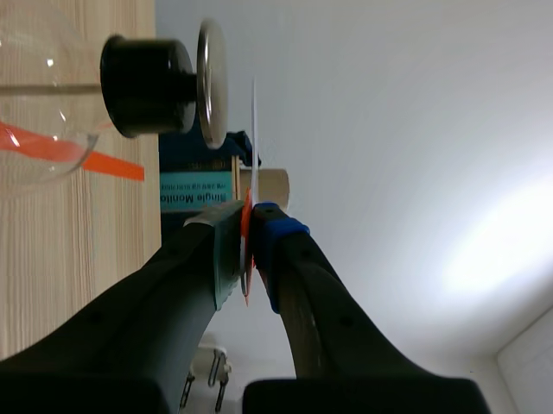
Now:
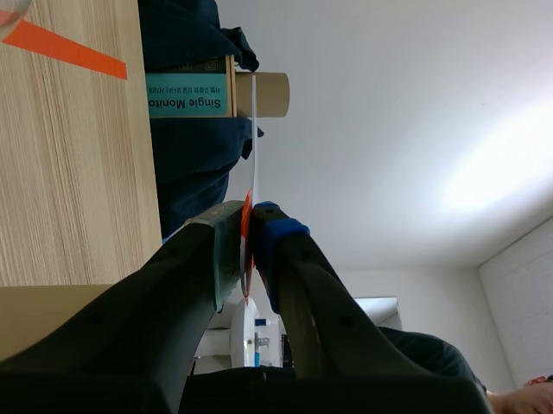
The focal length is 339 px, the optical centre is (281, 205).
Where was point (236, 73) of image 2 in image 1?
[240, 170]
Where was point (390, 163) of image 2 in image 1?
[390, 247]
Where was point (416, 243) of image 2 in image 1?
[424, 329]
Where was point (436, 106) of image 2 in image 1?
[428, 193]
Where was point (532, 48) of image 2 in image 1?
[508, 142]
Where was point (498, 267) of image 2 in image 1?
[517, 355]
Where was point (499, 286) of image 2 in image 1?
[521, 378]
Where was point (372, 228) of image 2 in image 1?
[378, 313]
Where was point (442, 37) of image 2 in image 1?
[426, 134]
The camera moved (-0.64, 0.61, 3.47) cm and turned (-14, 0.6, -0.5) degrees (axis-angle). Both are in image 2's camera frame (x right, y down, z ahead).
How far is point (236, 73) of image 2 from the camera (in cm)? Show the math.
Match in image 1: (240, 170)
Lens distortion: small
With the camera's turn undone = (240, 170) rotated by (14, -0.6, 0.5) degrees = (235, 82)
Disparity in y = 82 − 73 = 9 px, too small to triangulate
Depth ≈ 57.5 cm
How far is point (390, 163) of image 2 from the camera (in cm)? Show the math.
Match in image 1: (390, 247)
Lens distortion: small
With the camera's turn undone = (390, 247) rotated by (14, -0.6, 0.5) degrees = (386, 165)
Disparity in x = 386 − 390 = -4 px, too small to triangulate
Depth ≈ 142.0 cm
